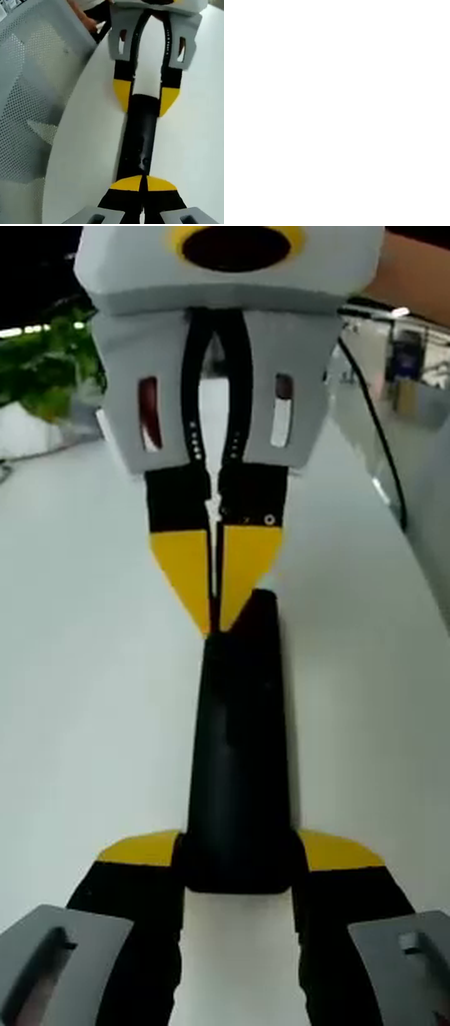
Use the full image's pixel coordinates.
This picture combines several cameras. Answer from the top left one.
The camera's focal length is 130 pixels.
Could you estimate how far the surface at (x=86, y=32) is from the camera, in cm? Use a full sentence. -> The camera sees the surface at (x=86, y=32) at a depth of 21 centimeters.
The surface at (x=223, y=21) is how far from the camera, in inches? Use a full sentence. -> The camera sees the surface at (x=223, y=21) at a depth of 10 inches.
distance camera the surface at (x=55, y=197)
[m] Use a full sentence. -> The range from the camera to the surface at (x=55, y=197) is 0.15 meters.
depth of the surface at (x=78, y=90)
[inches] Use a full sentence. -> The camera sees the surface at (x=78, y=90) at a depth of 8 inches.
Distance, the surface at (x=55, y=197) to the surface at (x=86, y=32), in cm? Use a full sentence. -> The Euclidean distance from the surface at (x=55, y=197) to the surface at (x=86, y=32) measures 28 centimeters.
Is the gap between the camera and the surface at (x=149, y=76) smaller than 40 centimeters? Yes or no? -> Yes.
